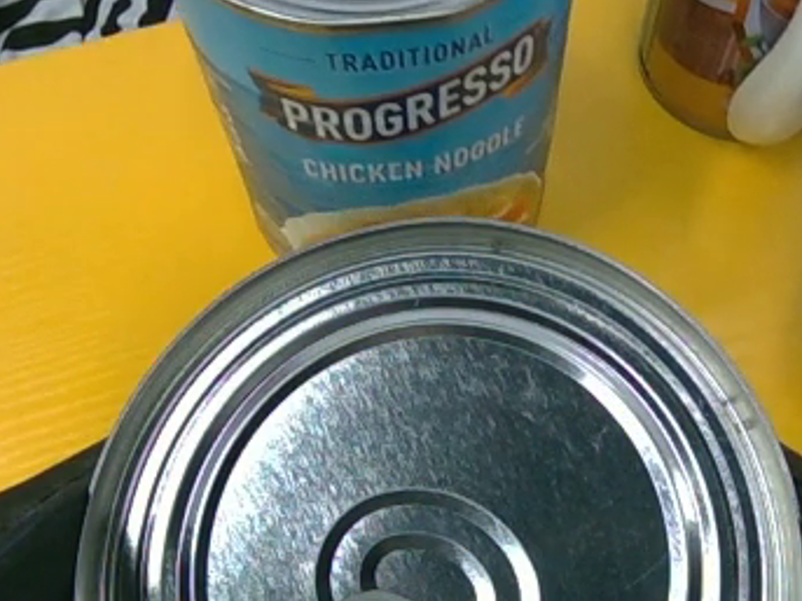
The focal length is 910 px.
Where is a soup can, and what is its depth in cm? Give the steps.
Position in the image: (443, 595)
Edge pixels: (80, 554), (798, 554)
Size in the image = 798 - 80 = 718 px
True size ≈ 8.0 cm
Depth = focal length × true size / size in the image = 910 × 8.0 / 718 = 10.1 cm
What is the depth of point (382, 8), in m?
0.154
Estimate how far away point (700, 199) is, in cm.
26.9
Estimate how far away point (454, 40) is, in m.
0.160
